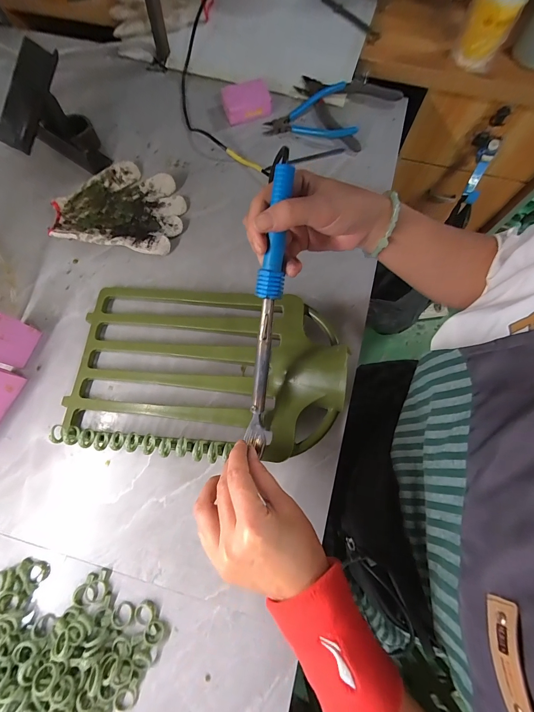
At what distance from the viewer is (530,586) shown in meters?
0.17

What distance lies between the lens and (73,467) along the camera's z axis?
0.37 m

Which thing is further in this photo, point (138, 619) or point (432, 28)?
point (432, 28)

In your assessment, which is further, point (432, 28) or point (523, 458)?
point (432, 28)

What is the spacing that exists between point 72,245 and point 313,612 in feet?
1.77

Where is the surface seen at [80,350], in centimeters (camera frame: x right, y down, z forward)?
(-24.8, -0.8, 40.3)

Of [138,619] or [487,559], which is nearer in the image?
[487,559]

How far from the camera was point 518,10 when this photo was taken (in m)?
0.47

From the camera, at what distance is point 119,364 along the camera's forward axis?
40.2 centimetres

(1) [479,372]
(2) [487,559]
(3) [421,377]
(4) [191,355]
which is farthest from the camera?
(4) [191,355]

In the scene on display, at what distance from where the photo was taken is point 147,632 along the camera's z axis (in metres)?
0.32

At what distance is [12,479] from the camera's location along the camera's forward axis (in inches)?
14.41

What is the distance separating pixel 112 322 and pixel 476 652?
46.8 cm

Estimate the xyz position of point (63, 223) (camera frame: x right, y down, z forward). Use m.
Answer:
(-0.304, -0.198, 0.455)

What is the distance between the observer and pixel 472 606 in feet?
0.66

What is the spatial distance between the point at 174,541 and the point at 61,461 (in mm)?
169

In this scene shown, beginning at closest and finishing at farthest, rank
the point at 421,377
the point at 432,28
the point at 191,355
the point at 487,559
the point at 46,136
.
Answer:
the point at 487,559, the point at 421,377, the point at 191,355, the point at 46,136, the point at 432,28

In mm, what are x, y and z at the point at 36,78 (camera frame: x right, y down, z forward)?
(-328, -395, 433)

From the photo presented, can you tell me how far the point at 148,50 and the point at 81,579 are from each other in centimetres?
87.6

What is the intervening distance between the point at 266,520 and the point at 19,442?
1.112 feet

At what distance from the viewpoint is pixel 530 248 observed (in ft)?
0.93

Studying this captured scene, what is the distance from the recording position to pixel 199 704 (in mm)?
306

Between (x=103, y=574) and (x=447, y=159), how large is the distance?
98.0 cm
